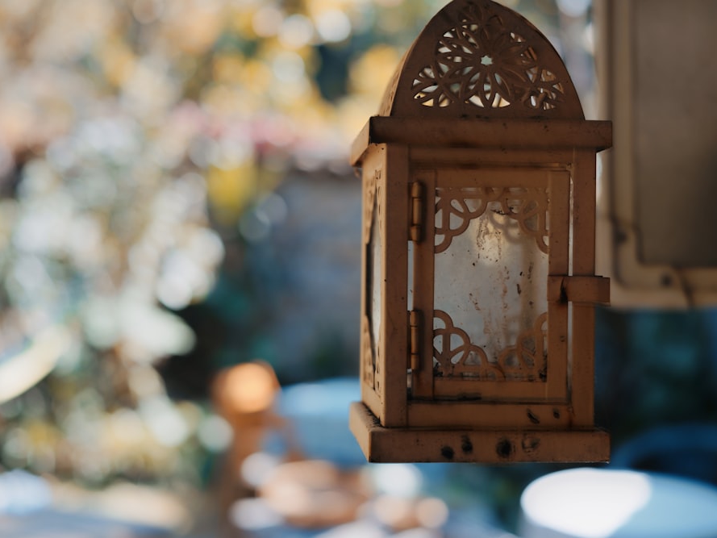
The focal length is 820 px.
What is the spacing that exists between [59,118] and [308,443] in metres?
2.32

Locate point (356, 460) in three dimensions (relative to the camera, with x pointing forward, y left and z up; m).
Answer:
(3.54, 0.01, -0.83)

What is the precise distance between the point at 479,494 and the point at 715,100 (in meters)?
2.27

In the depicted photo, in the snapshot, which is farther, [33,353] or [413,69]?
[33,353]

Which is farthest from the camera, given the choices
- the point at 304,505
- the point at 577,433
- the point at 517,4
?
the point at 517,4

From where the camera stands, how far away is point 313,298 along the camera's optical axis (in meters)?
4.70

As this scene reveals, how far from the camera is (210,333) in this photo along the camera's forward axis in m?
4.59

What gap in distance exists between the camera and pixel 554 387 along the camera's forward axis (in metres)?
0.89

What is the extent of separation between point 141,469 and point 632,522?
3284 millimetres

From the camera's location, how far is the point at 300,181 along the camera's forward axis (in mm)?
4684

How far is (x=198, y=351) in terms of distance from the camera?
4608 mm

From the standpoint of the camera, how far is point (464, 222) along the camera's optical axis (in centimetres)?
88

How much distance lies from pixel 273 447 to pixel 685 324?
5.92 feet

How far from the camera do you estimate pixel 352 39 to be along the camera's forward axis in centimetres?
514

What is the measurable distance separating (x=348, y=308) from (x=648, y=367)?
1.82 meters

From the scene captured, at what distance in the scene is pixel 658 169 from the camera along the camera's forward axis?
1.38 meters

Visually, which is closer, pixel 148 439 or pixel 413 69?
pixel 413 69

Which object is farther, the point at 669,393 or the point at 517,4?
the point at 517,4

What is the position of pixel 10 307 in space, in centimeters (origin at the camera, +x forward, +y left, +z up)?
(434, 184, -21)

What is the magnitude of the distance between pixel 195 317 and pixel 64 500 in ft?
3.83

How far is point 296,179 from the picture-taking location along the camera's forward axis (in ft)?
15.4

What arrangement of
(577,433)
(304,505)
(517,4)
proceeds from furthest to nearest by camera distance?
1. (517,4)
2. (304,505)
3. (577,433)

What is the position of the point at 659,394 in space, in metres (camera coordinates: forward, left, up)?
(3.33, -1.21, -0.51)
